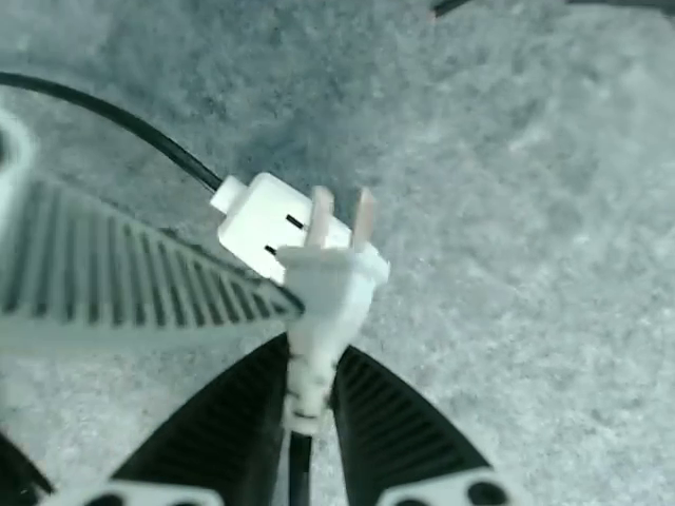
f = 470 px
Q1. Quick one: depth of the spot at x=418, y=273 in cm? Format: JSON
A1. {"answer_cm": 18.1}

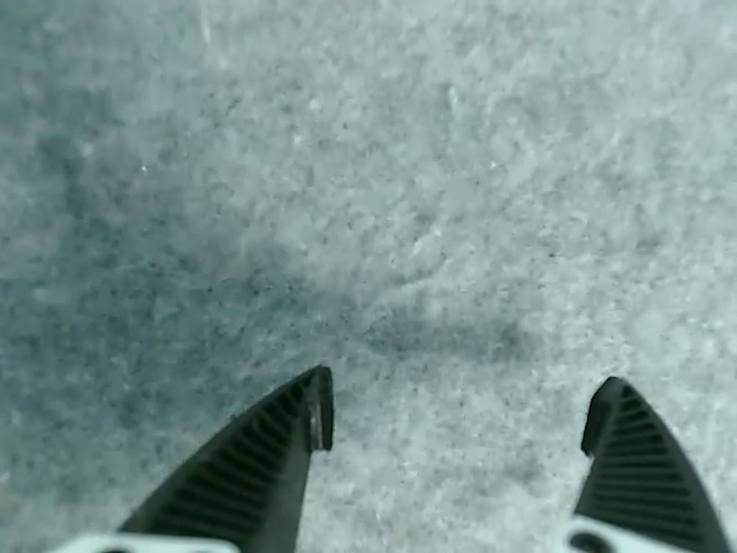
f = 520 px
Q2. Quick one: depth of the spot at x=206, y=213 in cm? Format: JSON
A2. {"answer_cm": 13.7}

